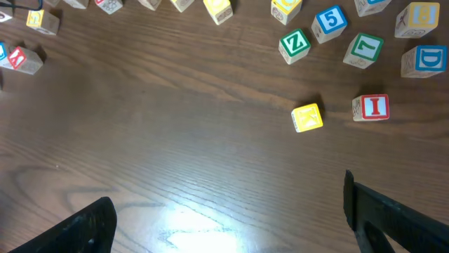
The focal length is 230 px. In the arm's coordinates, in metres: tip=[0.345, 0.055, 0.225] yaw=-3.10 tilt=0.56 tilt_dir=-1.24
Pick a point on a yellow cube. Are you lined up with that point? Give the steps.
Yellow cube: pixel (307, 121)
Where the gripper would land: (252, 167)
Error right in the picture ~ 0.072 m
Error up in the picture ~ 0.060 m
Picture right, in the arm's axes = (cos(yaw), sin(yaw)) = (cos(-3.10), sin(-3.10)) = (-0.999, -0.042)
Picture up, in the arm's axes = (-sin(yaw), cos(yaw)) = (0.042, -0.999)
Move = error right * picture right + error up * picture up = 0.072 * (-0.999, -0.042) + 0.060 * (0.042, -0.999) = (-0.069, -0.063) m
Goal = tip + move = (0.345, 0.055) + (-0.069, -0.063) = (0.276, -0.008) m
Length of the move = sqrt((-0.069)**2 + (-0.063)**2) = 0.093 m
Lined up (within 0.02 m)? 0.093 >= 0.02, so no
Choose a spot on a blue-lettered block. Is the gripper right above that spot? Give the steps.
Blue-lettered block: pixel (424, 60)
Where the gripper would land: (252, 167)
Error right in the picture ~ 0.205 m
Error up in the picture ~ 0.131 m
Picture right, in the arm's axes = (cos(yaw), sin(yaw)) = (cos(-3.10), sin(-3.10)) = (-0.999, -0.042)
Picture up, in the arm's axes = (-sin(yaw), cos(yaw)) = (0.042, -0.999)
Move = error right * picture right + error up * picture up = 0.205 * (-0.999, -0.042) + 0.131 * (0.042, -0.999) = (-0.199, -0.139) m
Goal = tip + move = (0.345, 0.055) + (-0.199, -0.139) = (0.146, -0.084) m
Length of the move = sqrt((-0.199)**2 + (-0.139)**2) = 0.243 m
Lined up (within 0.02 m)? 0.243 >= 0.02, so no
